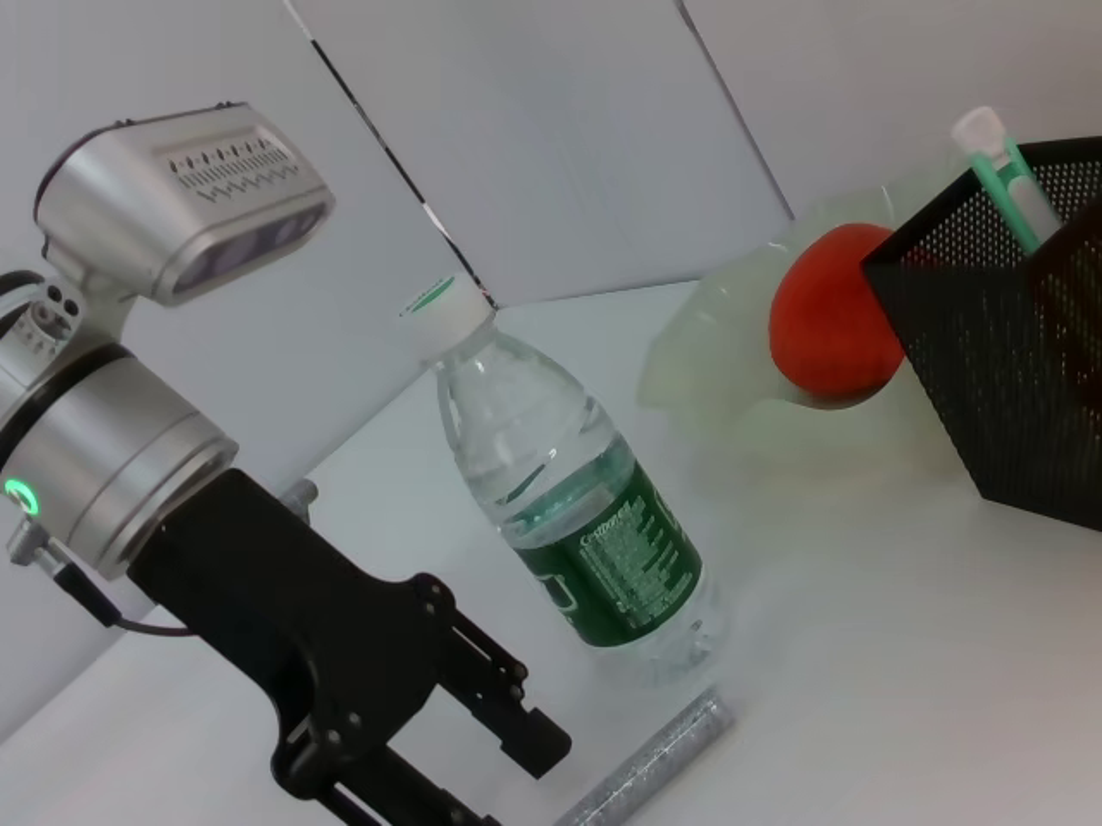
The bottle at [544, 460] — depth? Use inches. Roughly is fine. about 15 in
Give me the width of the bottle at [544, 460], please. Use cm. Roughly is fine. about 6 cm
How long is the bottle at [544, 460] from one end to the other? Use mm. about 179 mm
